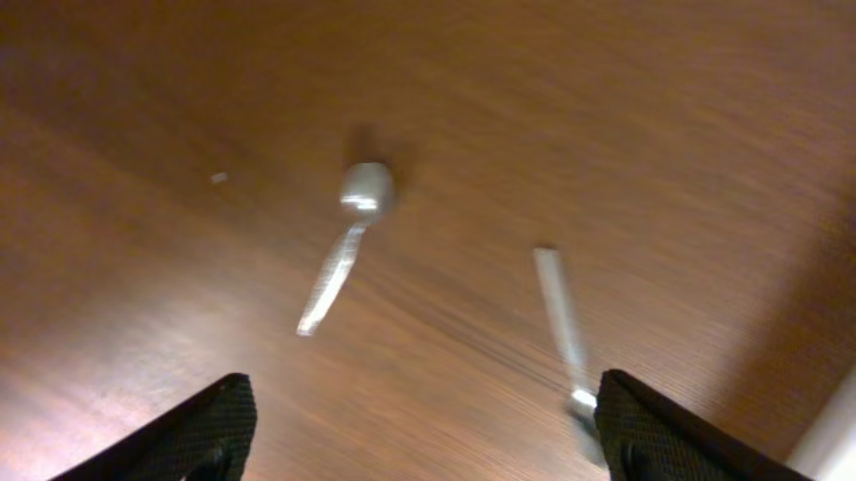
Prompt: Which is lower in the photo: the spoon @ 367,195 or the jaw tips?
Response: The jaw tips.

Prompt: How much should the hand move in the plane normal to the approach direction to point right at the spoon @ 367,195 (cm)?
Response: Left 3.9 centimeters, then down 2.1 centimeters.

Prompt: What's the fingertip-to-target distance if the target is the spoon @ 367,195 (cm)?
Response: 19.0 centimeters.

